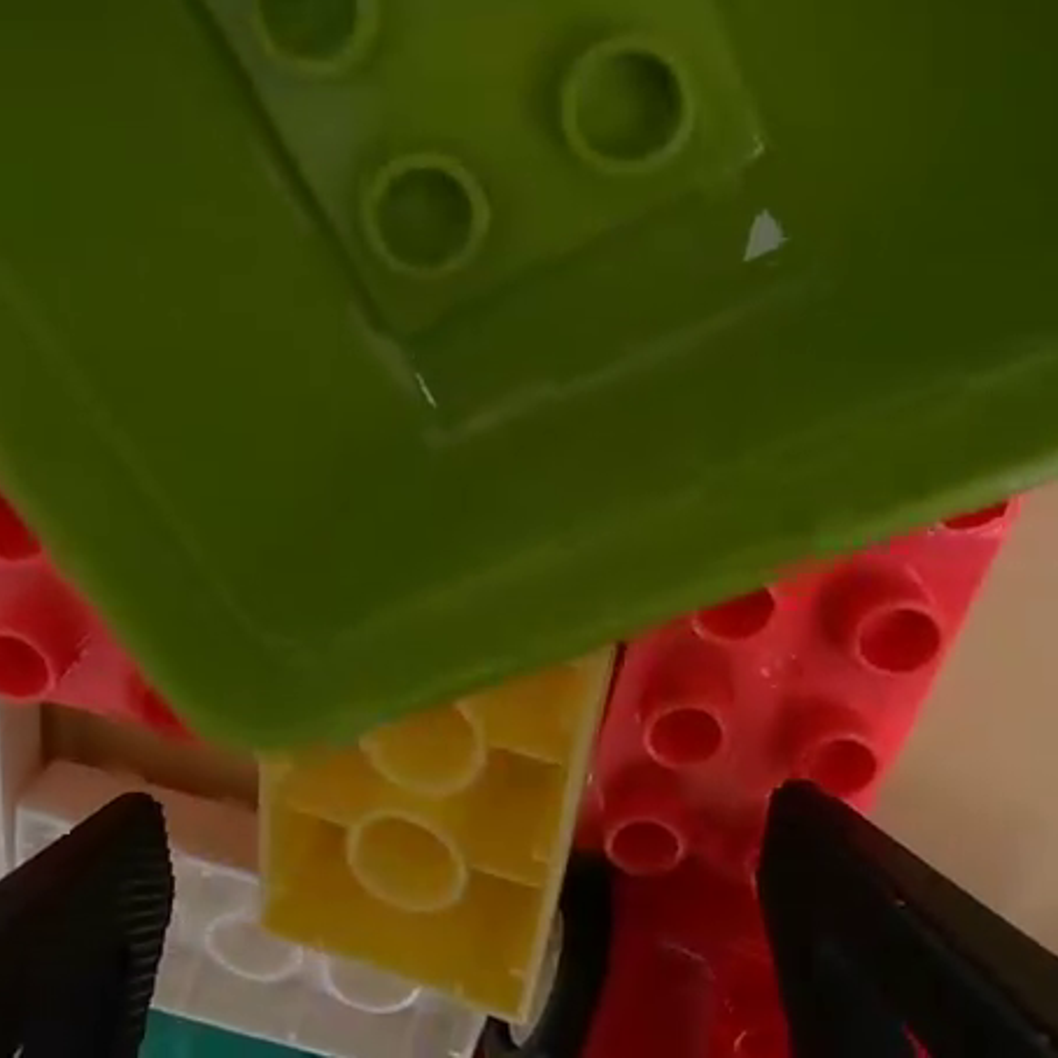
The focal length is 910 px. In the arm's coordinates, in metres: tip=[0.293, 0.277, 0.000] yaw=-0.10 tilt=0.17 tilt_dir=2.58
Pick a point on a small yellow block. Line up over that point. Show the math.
Small yellow block: at (408, 849)
Spot straight below the gripper: (467, 837)
Offset right in the picture ~ -0.005 m
Offset up in the picture ~ 0.002 m
Picture right, in the arm's axes = (cos(yaw), sin(yaw)) = (cos(-0.10), sin(-0.10)) = (0.995, -0.100)
Picture up, in the arm's axes = (-sin(yaw), cos(yaw)) = (0.100, 0.995)
Move = offset right * picture right + offset up * picture up = -0.005 * (0.995, -0.100) + 0.002 * (0.100, 0.995) = (-0.005, 0.002) m
New position = tip + move = (0.293, 0.277) + (-0.005, 0.002) = (0.288, 0.279) m
Distance to move = sqrt((-0.005)**2 + 0.002**2) = 0.005 m
Lined up already (within 0.02 m)? 0.005 < 0.02, so yes
